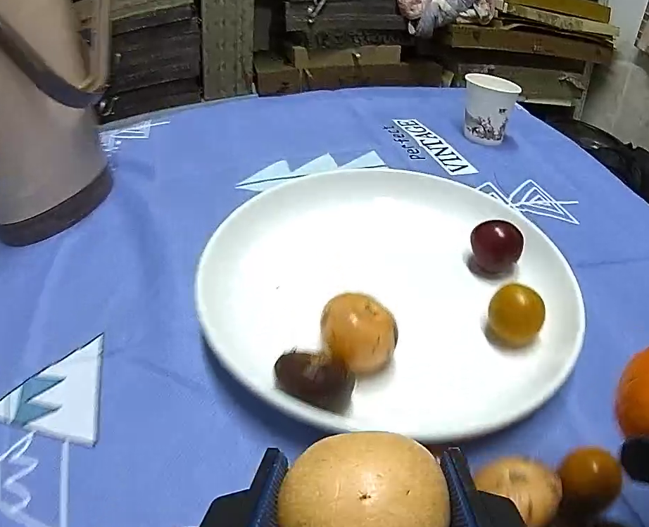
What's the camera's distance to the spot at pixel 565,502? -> 6.5 inches.
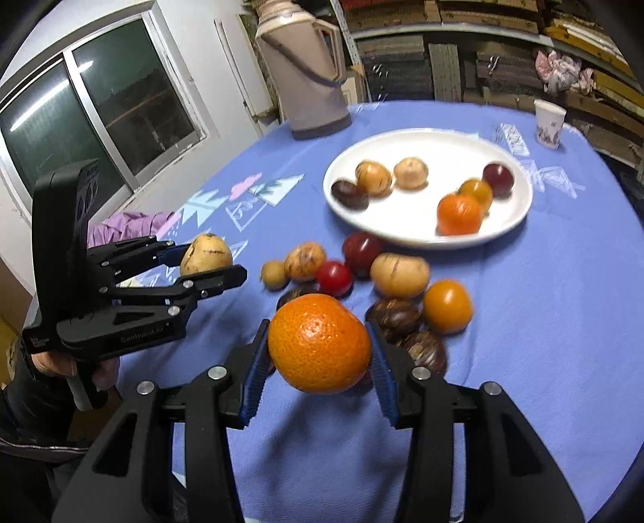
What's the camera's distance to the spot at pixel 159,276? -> 13.2 inches.
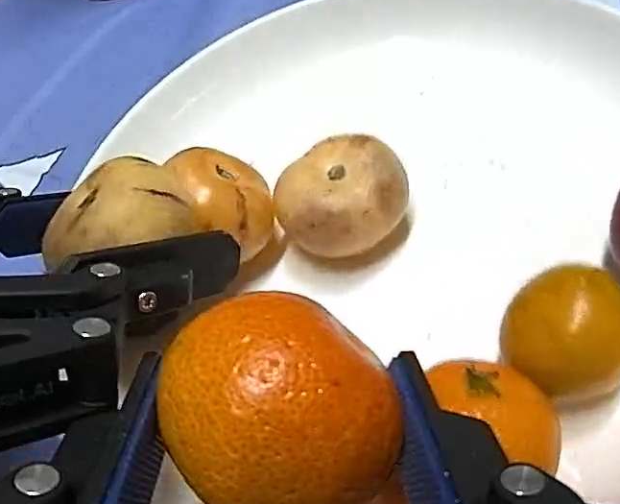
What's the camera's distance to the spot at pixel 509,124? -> 8.8 inches.
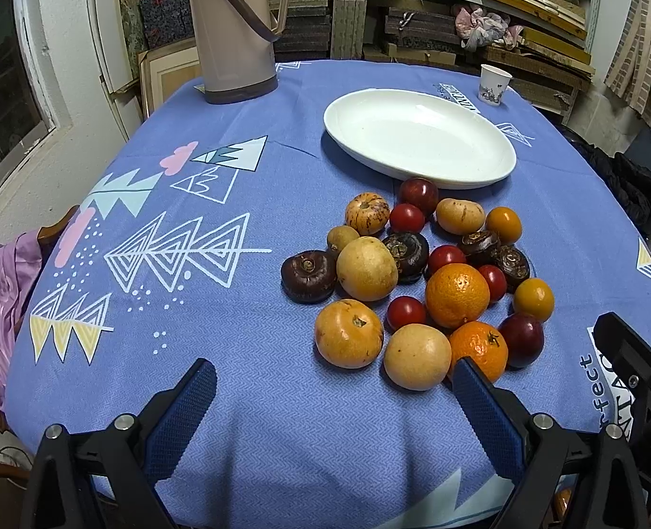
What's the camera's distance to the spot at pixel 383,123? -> 15.3 inches.
